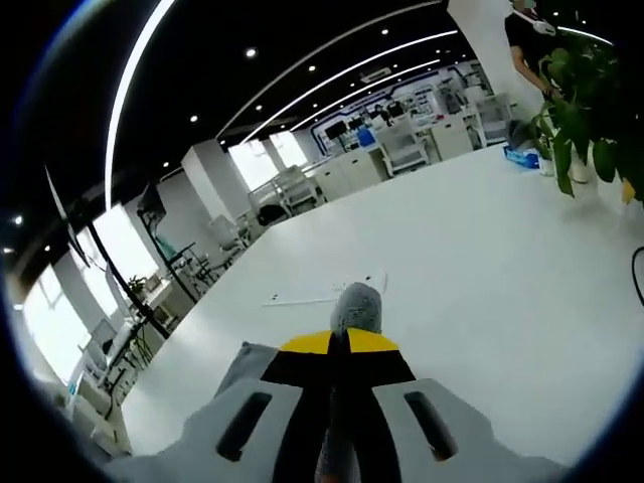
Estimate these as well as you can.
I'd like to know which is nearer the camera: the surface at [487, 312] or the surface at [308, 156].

the surface at [487, 312]

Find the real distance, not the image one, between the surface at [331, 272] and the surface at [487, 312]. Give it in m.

0.32 m

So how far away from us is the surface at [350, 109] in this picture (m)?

5.56 m

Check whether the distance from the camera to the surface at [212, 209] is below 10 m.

yes

